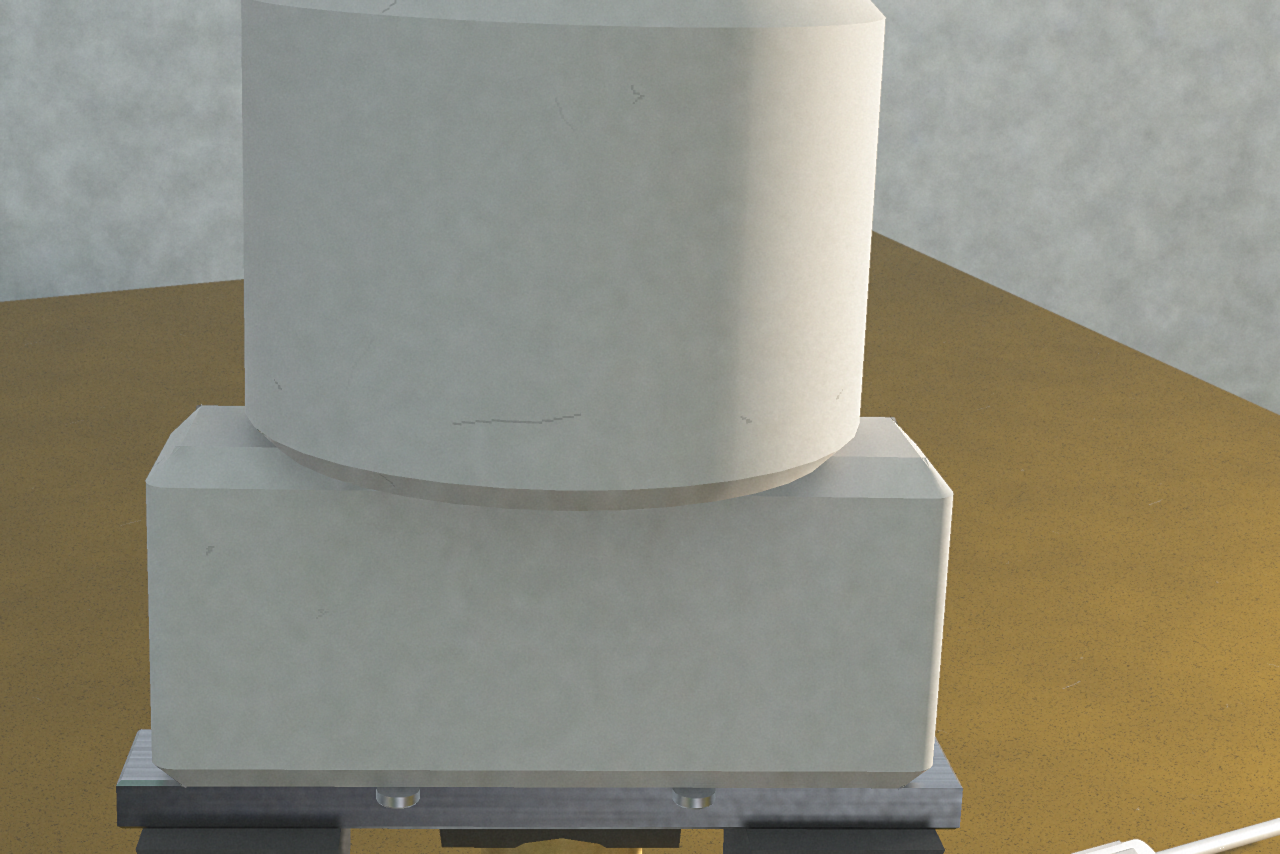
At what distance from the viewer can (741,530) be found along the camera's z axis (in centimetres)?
23.4

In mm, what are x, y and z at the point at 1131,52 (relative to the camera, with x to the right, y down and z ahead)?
(827, -630, 3572)

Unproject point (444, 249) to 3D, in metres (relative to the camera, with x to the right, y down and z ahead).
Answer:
(-0.019, -0.017, 0.204)

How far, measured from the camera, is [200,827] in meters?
0.244

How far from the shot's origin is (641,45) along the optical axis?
0.199 m

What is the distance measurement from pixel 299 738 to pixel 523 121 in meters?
0.078

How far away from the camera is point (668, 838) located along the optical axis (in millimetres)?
615

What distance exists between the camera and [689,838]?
0.830 metres

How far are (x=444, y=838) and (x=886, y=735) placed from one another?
39.1 cm

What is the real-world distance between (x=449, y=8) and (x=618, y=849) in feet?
1.495

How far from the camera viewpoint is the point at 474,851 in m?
0.819

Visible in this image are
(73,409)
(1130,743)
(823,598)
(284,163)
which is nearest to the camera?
(284,163)

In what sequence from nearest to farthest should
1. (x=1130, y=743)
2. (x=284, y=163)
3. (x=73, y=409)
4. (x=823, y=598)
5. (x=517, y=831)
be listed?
(x=284, y=163), (x=823, y=598), (x=517, y=831), (x=1130, y=743), (x=73, y=409)

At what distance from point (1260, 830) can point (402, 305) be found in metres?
0.683

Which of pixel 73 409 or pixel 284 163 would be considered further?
pixel 73 409

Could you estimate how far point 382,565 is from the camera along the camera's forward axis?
232 mm

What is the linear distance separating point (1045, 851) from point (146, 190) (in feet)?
10.186

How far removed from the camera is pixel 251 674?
23.4 cm

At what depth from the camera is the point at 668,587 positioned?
0.772 ft

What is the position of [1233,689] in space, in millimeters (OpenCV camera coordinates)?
(269, 119, 962)

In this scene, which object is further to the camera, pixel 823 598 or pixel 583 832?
pixel 583 832

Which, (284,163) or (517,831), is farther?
(517,831)

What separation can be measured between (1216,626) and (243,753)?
33.72 inches
